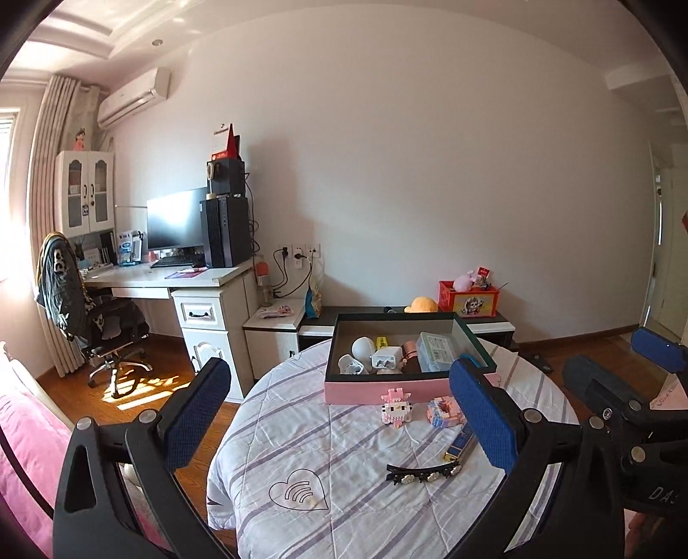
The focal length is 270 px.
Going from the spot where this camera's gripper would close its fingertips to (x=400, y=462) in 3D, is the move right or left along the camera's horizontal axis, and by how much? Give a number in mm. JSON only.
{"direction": "right", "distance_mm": 79}

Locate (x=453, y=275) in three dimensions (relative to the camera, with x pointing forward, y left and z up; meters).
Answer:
(1.543, -0.718, 0.047)

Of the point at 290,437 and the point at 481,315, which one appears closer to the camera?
the point at 290,437

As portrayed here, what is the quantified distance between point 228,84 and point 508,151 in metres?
1.947

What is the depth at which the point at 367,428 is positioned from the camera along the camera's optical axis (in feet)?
1.101

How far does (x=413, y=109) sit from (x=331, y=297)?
4.245ft

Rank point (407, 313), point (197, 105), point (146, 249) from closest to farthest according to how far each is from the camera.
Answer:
point (407, 313) → point (197, 105) → point (146, 249)

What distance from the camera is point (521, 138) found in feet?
4.149

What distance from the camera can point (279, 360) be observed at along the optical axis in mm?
1359

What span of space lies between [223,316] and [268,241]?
615 millimetres

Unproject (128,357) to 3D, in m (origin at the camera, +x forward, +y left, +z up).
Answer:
(1.480, 1.585, -0.569)

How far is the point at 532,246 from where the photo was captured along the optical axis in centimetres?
143.8

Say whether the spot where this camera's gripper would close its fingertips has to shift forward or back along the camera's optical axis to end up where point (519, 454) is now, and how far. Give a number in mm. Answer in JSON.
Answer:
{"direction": "back", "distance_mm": 81}

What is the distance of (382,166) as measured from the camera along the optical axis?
56.09 inches

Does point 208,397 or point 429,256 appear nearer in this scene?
point 208,397

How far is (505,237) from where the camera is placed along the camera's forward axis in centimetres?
144.9

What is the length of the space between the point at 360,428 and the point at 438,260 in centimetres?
137.4

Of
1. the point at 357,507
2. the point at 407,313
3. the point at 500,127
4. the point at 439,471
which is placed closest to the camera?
the point at 357,507

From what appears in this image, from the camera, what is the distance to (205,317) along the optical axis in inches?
45.34

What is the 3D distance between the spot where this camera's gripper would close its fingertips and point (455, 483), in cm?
26.1

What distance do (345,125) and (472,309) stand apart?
131.2 cm

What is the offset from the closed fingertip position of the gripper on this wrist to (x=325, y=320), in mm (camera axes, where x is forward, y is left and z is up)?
(1326, 67, -172)

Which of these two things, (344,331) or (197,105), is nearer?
(344,331)

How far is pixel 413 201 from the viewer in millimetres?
1460

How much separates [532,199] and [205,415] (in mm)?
1964

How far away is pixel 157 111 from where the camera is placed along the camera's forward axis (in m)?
1.409

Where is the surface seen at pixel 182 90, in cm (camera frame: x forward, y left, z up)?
(135.8, 118.6, 146.9)
